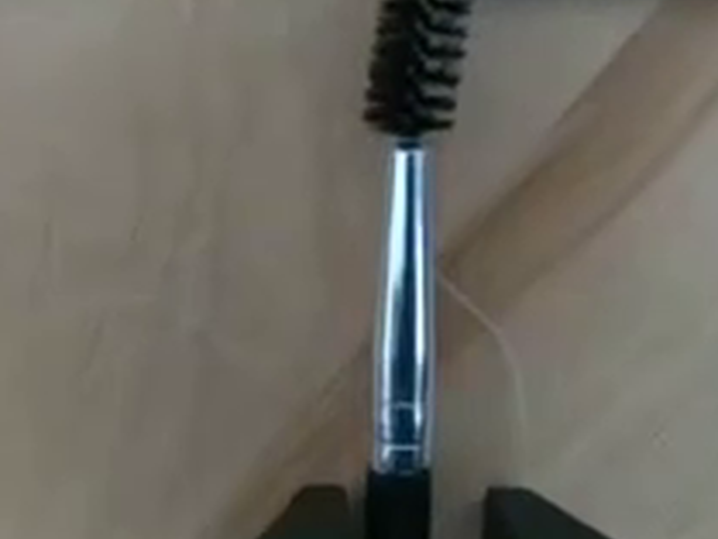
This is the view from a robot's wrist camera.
In the real scene, the surface at x=331, y=29 and the surface at x=592, y=307 are separated by 3.2 cm, point to point.
Between the surface at x=675, y=42 and the surface at x=125, y=441, the distance is 5.7 cm.
The picture puts the surface at x=1, y=87 at a depth of 8.9 cm.
The actual distance between the surface at x=32, y=355 and the surface at x=486, y=310 is close to 3.9 cm.
From the viewpoint of this photo, the surface at x=125, y=441 is 9.5 cm away.
The camera's distance to the surface at x=592, y=307 comes out to 9.7 cm.
